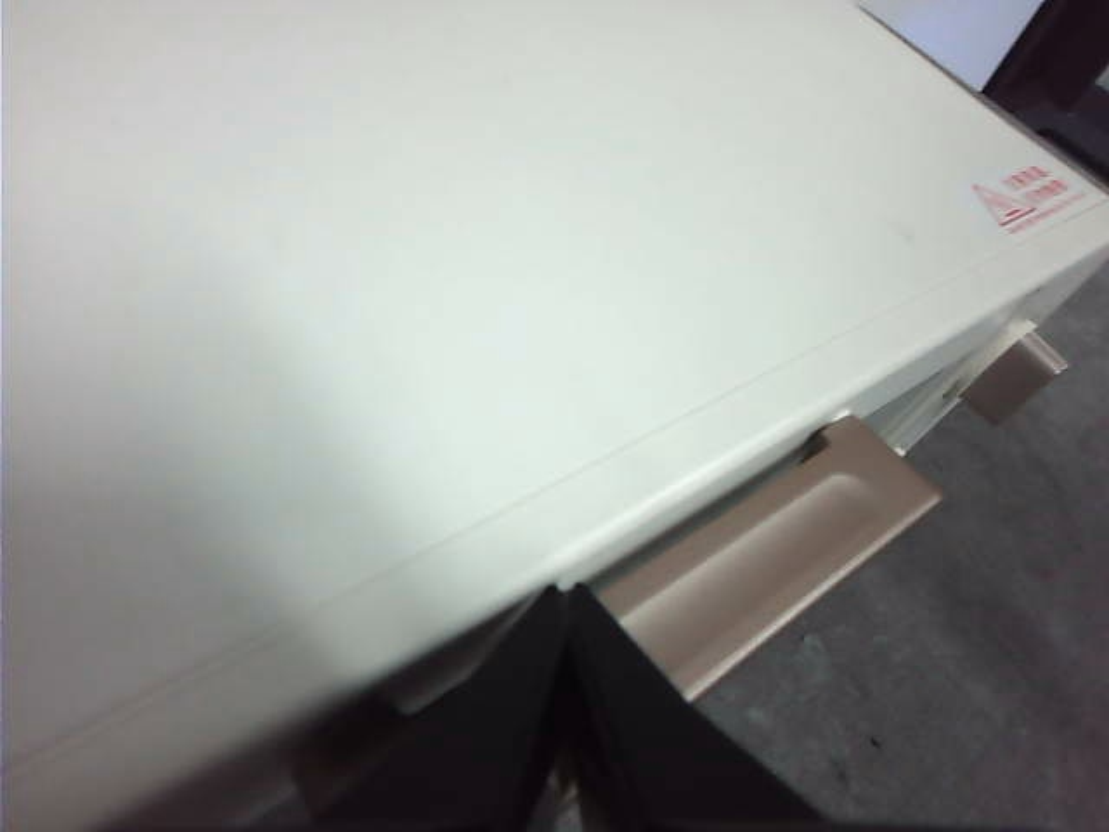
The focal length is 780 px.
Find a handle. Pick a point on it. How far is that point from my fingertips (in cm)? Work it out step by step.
Where the fingertips would meet: at (573, 606), depth ≈ 12.3 cm
Handle: at (780, 548), depth ≈ 15.1 cm
Ahead = object depth − fingertip depth = 15.1 − 12.3 = 2.8 cm
Right of the fingertips ≈ 4.0 cm
Down from the fingertips ≈ -0.4 cm
Total distance = √(ahead² + right² + down²) = √(2.8² + 4.0² + (-0.4)²) = 4.9 cm
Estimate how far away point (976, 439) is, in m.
0.483
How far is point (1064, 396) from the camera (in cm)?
53.4
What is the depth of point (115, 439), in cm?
11.9
